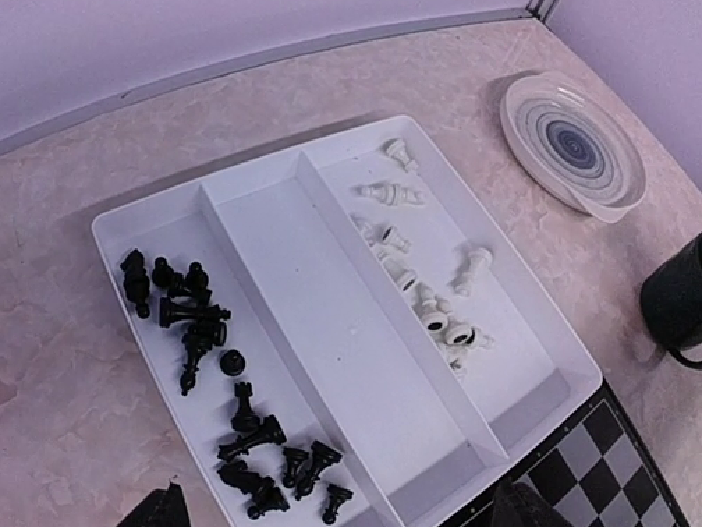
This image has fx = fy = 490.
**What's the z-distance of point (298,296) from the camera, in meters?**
I'd estimate 0.333 meters.

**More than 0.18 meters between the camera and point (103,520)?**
Yes.

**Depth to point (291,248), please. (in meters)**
It's about 0.350 meters away.

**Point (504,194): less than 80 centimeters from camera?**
Yes.

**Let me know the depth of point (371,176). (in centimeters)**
Looks like 39.9 centimeters.

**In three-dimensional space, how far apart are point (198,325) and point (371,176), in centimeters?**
roughly 18.7 centimeters

